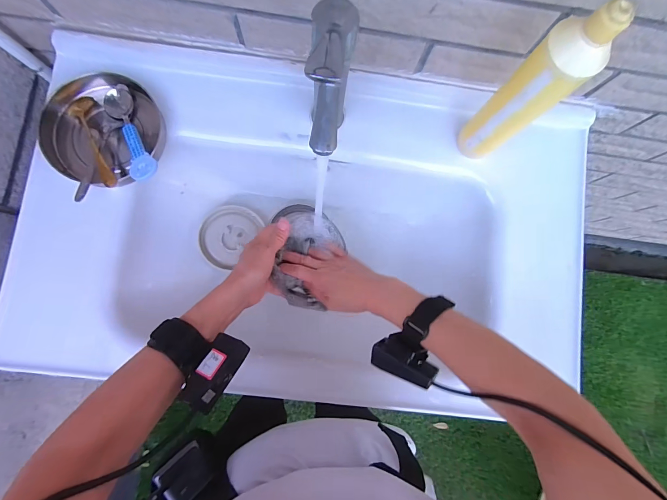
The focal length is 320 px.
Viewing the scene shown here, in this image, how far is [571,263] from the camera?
48.8cm

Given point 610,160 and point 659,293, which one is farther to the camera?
point 659,293

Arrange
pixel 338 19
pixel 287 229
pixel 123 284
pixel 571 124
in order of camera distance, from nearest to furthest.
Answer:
pixel 338 19 < pixel 287 229 < pixel 123 284 < pixel 571 124

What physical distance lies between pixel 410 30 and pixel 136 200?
442 mm

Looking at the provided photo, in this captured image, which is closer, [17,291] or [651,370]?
[17,291]

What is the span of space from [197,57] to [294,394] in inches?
19.68

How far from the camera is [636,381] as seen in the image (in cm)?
128.9

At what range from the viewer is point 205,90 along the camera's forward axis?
494 millimetres

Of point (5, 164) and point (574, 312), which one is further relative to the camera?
point (5, 164)

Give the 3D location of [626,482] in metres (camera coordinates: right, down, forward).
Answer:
(0.183, 0.146, 0.202)

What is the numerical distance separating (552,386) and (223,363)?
0.966ft

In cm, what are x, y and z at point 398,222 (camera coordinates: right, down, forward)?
(11.9, -5.0, 59.0)

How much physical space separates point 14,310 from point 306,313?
1.388 ft

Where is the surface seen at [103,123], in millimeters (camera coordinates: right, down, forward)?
(-336, -184, 471)

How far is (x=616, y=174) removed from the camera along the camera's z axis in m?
0.727

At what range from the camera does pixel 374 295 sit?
37.8 centimetres

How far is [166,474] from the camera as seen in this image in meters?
0.354

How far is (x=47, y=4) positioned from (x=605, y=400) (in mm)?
1796

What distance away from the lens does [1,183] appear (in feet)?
1.784

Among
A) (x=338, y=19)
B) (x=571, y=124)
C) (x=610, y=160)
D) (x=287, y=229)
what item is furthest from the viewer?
(x=610, y=160)

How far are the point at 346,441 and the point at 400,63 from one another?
501mm

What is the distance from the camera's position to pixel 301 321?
62.2 centimetres

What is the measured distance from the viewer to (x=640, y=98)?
477 mm
